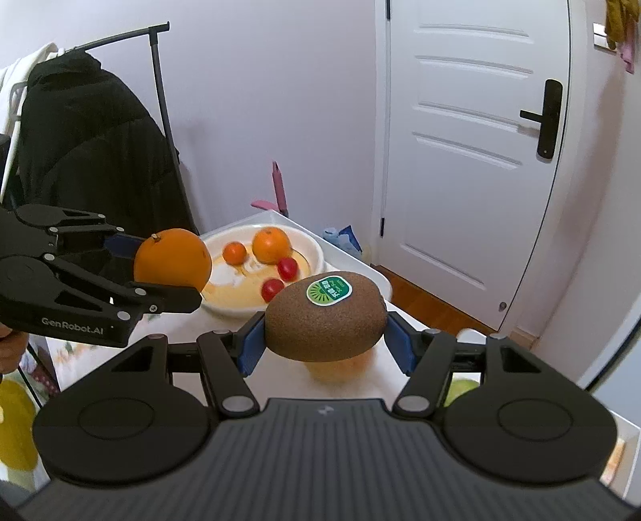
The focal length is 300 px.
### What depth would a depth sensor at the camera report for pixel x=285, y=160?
107.3 centimetres

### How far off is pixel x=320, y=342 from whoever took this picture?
11.8 centimetres

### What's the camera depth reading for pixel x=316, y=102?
104.8 centimetres

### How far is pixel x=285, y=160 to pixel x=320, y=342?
103.5 centimetres

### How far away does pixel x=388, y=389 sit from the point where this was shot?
27.7 centimetres

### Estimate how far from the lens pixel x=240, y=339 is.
10.4 centimetres

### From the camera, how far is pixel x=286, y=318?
12.2 centimetres

